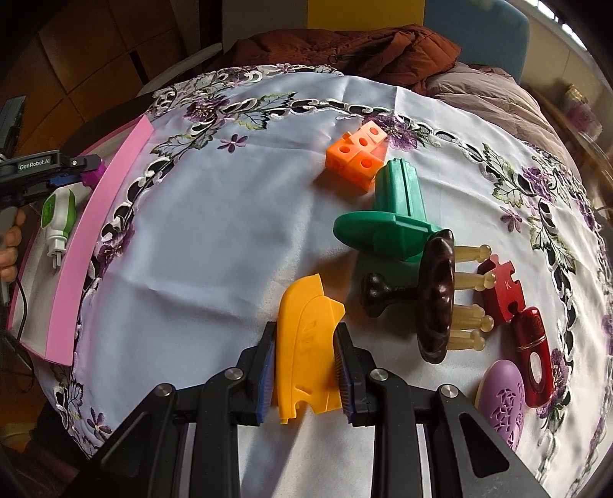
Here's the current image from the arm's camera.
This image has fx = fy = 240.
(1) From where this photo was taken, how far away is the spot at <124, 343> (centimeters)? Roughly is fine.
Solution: It's 12 centimeters away.
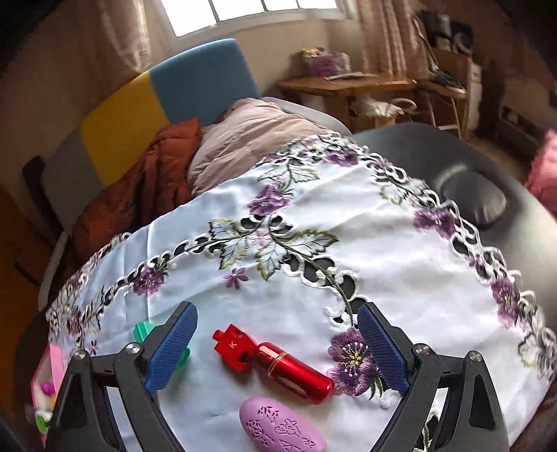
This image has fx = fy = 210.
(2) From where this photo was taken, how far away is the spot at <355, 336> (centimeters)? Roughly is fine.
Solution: It's 16 centimeters away.
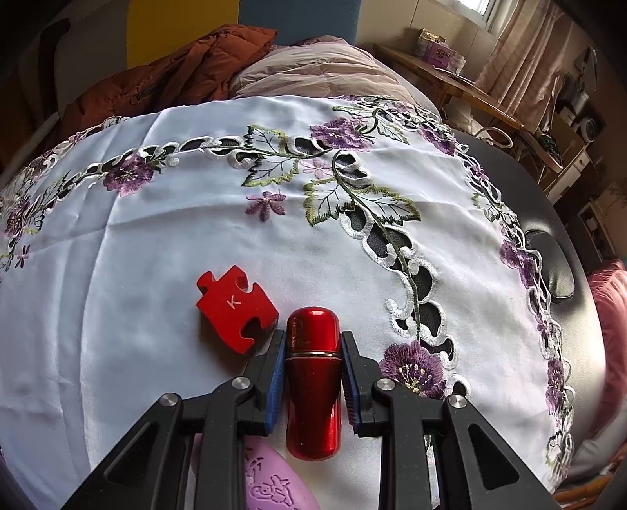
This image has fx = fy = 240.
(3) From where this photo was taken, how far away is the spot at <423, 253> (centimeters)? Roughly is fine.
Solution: It's 16 centimeters away.
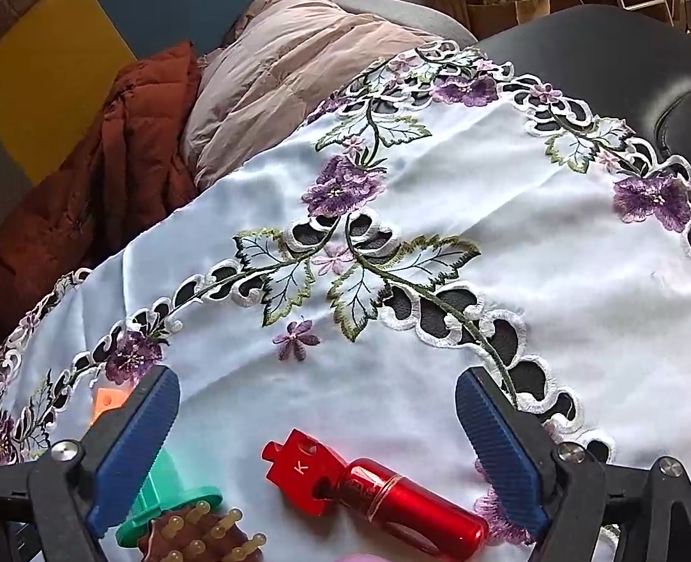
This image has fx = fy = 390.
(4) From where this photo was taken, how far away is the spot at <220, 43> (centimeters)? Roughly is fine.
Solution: It's 67 centimeters away.
